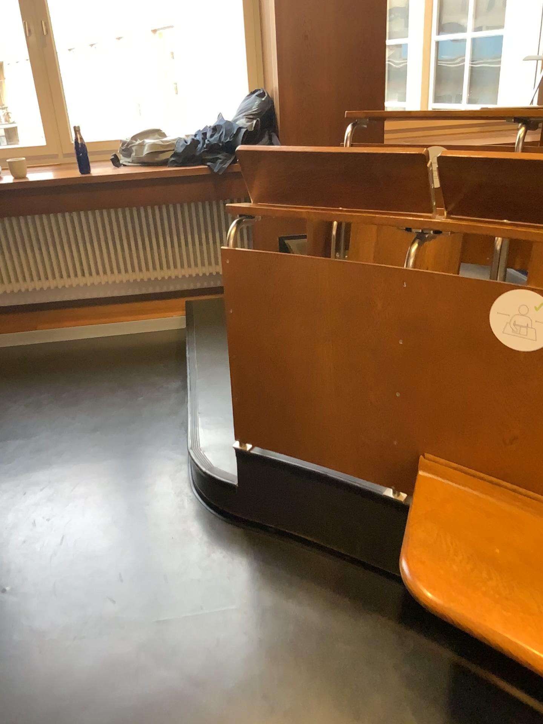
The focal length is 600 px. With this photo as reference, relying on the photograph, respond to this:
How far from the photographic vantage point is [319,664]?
1.61 metres

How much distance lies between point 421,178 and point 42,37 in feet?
10.3

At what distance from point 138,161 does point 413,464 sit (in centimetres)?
278

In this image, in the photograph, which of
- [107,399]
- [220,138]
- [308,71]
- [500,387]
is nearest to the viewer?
[500,387]

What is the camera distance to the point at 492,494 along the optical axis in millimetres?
1437

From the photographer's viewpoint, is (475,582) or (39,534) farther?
(39,534)

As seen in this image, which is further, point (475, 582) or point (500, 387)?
point (500, 387)

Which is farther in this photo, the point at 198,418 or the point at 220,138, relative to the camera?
the point at 220,138

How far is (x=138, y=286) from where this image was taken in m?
4.02

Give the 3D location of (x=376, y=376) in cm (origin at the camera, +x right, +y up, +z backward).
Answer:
(28, -6, -158)

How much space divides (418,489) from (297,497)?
51 cm

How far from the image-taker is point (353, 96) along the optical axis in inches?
132

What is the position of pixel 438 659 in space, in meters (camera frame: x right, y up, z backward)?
(0.45, -0.81, -1.60)

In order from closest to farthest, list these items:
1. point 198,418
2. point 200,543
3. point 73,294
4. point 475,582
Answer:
point 475,582
point 200,543
point 198,418
point 73,294

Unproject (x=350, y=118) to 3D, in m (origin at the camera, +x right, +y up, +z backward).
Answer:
(0.45, 1.33, -3.39)

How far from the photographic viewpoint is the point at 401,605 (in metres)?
1.74

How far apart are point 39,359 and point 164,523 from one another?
175 cm

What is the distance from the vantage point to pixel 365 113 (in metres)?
3.39

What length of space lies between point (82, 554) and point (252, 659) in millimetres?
721

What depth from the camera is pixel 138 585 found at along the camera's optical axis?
1.90 metres

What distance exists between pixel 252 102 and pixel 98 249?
1.32 m

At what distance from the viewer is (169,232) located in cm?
389

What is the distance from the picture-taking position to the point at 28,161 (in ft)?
12.3
